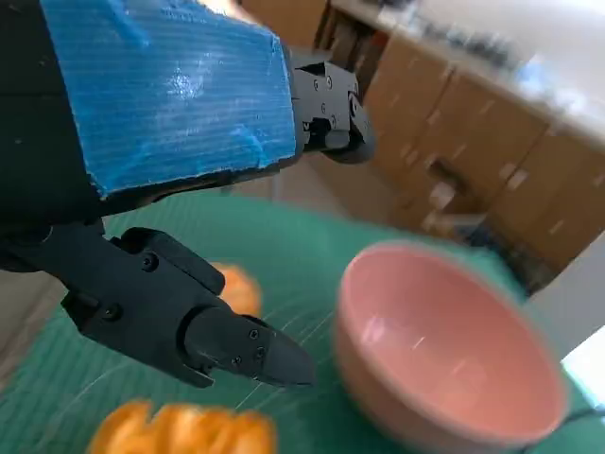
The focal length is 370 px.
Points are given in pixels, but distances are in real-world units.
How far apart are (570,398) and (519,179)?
158.5cm

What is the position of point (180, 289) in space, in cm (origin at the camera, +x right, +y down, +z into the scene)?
(-2.8, 1.4, 8.6)

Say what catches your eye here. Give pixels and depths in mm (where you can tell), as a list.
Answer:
- bowl (440,345): 386 mm
- loaf (181,430)
- bun (238,288): 335 mm

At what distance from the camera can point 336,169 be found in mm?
2393

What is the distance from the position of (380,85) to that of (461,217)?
3.651 feet

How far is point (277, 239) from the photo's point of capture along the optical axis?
477 millimetres

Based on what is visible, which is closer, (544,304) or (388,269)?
(388,269)

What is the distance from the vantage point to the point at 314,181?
2154 mm

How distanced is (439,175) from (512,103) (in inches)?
19.82

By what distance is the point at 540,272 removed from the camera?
1676mm

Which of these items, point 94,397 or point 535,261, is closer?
point 94,397

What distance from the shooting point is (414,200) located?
84.13 inches

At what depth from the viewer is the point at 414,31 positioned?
243.6cm

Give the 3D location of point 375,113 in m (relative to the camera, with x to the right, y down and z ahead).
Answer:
(0.513, -0.794, 2.550)

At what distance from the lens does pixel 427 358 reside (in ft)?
1.242

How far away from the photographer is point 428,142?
2184 millimetres

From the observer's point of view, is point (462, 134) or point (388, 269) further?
point (462, 134)

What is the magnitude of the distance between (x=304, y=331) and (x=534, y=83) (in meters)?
2.091
